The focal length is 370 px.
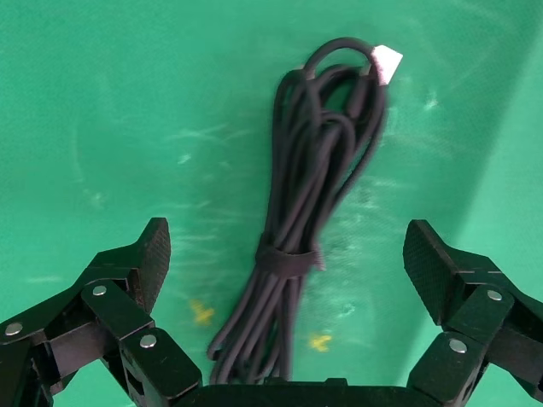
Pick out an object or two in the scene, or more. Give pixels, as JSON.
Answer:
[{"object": "data cable", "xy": [306, 212]}]

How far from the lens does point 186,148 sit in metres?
0.170

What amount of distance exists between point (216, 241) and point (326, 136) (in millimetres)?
73

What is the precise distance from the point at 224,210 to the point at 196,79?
0.197ft

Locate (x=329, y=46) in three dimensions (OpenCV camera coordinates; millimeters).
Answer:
(23, -63, 150)

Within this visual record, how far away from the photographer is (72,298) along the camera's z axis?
10.3cm

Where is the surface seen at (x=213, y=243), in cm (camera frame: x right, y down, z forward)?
(-2.8, 2.0, 18.0)

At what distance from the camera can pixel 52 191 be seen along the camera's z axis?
6.91 inches

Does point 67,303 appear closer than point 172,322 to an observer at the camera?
Yes

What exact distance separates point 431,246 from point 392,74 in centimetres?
7.6

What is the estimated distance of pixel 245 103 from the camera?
16.4 cm

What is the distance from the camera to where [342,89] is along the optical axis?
0.158 meters

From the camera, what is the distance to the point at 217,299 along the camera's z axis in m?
0.188

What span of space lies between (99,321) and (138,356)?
0.022 metres

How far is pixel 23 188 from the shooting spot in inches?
6.90

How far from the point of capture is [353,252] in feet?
0.593

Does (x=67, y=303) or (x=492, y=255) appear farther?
(x=492, y=255)
